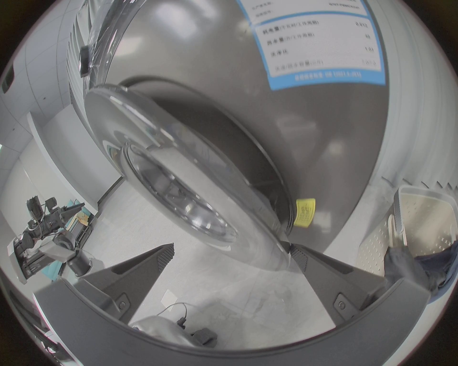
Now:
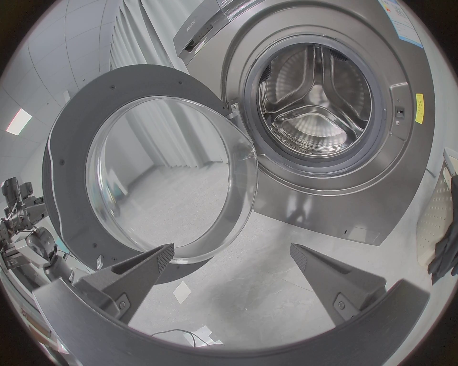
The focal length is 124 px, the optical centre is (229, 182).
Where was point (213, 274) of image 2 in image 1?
[171, 288]
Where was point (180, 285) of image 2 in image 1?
[150, 298]
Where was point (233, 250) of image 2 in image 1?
[184, 269]
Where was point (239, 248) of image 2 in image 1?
[188, 267]
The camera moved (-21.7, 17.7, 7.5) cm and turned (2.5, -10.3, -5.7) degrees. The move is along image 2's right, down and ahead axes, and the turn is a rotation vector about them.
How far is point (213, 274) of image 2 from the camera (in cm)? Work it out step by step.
Same point in image 1: (171, 288)
Lens distortion: too large to triangulate
Depth: about 47.7 cm
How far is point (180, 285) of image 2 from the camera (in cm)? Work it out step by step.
Same point in image 1: (150, 298)
Lens distortion: too large to triangulate
Depth: about 47.1 cm
